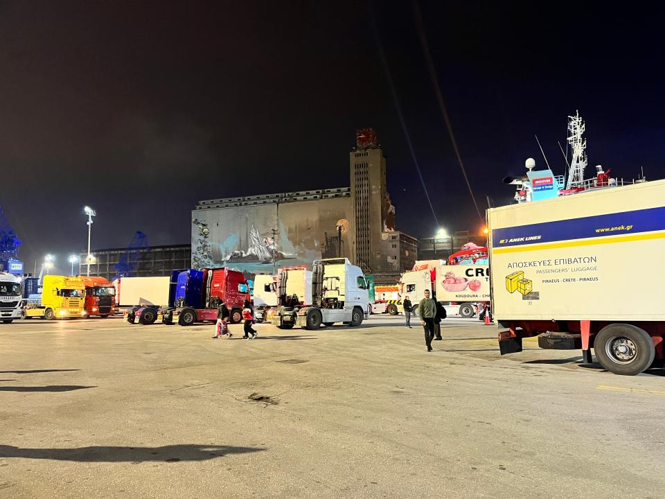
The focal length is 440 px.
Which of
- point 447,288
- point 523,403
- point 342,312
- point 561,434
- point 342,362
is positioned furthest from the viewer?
point 447,288

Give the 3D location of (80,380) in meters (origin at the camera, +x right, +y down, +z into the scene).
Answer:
(-4.96, 2.57, 8.75)

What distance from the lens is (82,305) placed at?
124 ft

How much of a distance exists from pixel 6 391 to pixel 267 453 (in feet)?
19.4

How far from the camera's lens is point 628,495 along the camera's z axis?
3480 mm

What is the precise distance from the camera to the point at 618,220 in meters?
9.34

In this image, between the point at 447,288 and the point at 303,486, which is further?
the point at 447,288

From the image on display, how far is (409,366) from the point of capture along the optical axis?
10266 millimetres

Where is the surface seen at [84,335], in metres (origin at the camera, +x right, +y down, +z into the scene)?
(-10.92, 3.80, 19.61)

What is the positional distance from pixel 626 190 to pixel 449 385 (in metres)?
5.59

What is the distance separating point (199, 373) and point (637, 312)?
9.16m

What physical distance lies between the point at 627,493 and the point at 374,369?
649 centimetres

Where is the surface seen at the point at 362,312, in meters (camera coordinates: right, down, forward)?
(1.76, 3.66, 25.97)

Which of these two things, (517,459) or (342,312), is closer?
(517,459)

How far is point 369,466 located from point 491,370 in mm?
6505

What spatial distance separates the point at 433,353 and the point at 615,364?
4.62 m

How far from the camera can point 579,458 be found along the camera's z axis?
170 inches

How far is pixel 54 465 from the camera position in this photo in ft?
13.6

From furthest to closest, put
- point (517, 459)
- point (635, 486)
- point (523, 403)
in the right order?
point (523, 403), point (517, 459), point (635, 486)

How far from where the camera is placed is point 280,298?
25.6 m

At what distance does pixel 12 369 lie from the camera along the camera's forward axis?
401 inches

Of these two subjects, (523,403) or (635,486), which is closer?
(635,486)

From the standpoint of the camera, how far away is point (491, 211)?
1128 centimetres
